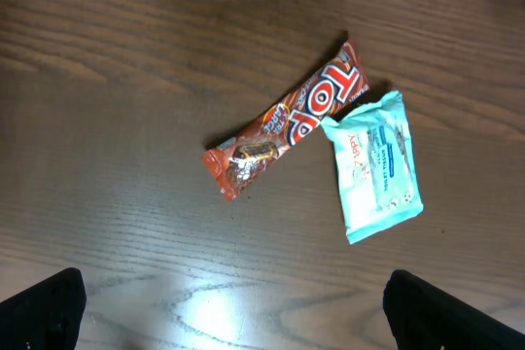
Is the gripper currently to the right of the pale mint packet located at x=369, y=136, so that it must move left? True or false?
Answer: False
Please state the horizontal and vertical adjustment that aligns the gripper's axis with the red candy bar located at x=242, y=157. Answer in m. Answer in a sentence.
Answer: Move the gripper 0.009 m to the right and 0.037 m down.
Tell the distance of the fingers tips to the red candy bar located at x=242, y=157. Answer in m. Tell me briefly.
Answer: 0.193 m.
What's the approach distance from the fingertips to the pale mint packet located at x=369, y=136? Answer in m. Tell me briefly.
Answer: 0.195 m from the fingertips.
